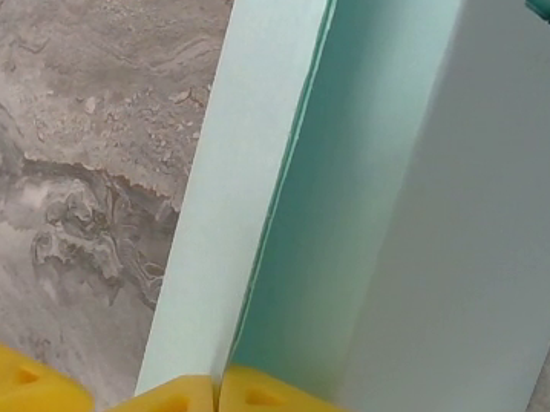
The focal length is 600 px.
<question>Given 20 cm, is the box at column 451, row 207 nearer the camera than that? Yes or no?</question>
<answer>yes</answer>
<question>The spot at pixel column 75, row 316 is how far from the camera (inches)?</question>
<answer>13.2</answer>
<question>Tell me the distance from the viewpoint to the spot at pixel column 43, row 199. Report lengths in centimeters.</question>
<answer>37.2</answer>
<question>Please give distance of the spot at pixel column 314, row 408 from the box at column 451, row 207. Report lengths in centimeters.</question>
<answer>4.5</answer>
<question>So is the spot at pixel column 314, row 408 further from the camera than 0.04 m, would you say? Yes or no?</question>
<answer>yes</answer>
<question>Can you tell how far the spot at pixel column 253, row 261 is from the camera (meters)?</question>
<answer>0.086</answer>
